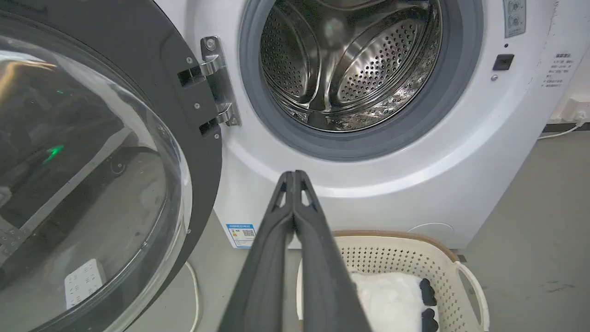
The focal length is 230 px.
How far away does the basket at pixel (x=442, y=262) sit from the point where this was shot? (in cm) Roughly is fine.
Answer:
44 cm
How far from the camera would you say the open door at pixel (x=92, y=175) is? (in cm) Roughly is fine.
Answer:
24 cm
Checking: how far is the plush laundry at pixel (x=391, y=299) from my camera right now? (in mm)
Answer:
398 mm
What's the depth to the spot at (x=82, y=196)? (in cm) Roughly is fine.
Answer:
24 cm
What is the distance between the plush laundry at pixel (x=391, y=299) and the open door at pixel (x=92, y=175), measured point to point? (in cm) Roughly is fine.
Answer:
49 cm
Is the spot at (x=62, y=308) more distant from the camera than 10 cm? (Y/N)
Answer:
Y
